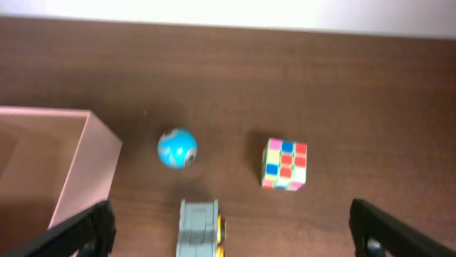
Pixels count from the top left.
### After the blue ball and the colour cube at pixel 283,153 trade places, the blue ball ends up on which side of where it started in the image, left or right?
right

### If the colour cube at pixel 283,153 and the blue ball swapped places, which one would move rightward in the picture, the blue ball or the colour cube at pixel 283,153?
the blue ball

